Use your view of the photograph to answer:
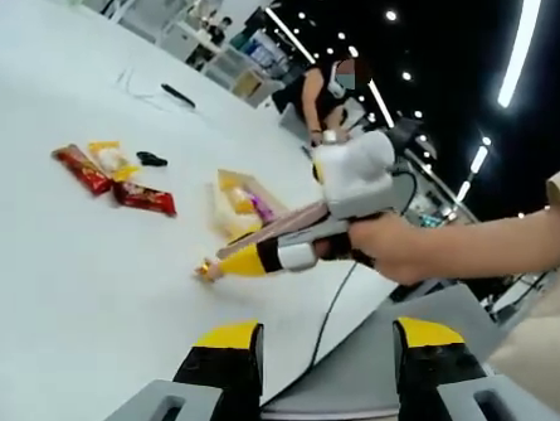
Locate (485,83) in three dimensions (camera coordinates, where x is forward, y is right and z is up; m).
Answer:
(2.443, 2.629, 1.671)

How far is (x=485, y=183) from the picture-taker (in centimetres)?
399.2

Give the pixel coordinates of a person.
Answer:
(331, 97)

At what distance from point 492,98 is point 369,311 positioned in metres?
3.721

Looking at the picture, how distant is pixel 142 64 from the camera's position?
63.0cm

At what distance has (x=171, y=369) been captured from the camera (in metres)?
0.182

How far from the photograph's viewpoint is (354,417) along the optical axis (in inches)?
6.81

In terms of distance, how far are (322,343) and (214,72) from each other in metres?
3.188

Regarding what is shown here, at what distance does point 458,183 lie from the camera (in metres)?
4.495

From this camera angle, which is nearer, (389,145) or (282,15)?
(389,145)

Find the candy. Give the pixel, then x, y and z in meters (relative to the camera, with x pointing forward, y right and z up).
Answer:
(212, 267), at (0.277, -0.074, -0.061)

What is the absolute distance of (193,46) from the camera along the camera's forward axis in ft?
7.977

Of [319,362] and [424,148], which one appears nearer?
[319,362]

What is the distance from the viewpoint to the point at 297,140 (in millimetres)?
1777

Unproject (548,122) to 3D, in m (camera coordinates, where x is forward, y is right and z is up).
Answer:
(1.770, 3.041, 0.998)

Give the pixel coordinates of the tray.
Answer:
(233, 182)

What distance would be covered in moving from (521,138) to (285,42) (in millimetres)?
4906

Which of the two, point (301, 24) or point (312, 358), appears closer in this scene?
point (312, 358)

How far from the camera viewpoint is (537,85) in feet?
5.084

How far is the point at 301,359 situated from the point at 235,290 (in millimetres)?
118
